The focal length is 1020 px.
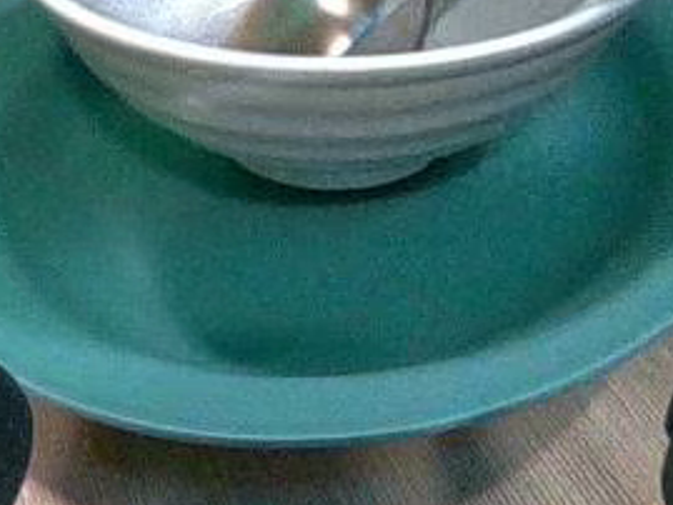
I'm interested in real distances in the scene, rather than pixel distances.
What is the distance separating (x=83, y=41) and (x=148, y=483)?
94 mm

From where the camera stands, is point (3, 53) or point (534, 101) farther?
point (3, 53)

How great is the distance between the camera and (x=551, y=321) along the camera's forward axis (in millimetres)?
219

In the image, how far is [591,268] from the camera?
0.758ft

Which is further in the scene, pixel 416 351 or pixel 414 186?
pixel 414 186

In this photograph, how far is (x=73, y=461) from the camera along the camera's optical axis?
22.1cm

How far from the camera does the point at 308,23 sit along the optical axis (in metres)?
0.279

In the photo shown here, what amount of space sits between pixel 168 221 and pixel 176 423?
8.6 cm

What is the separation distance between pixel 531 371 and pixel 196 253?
0.096 m

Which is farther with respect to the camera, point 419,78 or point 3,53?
point 3,53

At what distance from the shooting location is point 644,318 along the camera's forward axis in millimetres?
202

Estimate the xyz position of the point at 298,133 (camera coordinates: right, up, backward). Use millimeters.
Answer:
(-8, 24, -214)

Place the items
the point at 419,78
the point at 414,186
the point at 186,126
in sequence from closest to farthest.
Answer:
the point at 419,78, the point at 186,126, the point at 414,186

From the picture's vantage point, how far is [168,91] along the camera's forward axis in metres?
0.211

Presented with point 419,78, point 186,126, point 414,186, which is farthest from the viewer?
point 414,186

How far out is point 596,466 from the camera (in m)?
0.210

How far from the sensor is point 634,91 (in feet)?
0.876

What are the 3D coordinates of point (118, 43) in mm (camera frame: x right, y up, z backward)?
(-43, 41, -202)

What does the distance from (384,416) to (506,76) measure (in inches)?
2.81

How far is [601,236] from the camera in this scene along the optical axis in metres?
0.239

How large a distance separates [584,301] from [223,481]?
0.085 meters

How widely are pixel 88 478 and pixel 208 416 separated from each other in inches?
1.65

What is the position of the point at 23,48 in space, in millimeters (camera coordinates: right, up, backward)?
(-90, 59, -294)
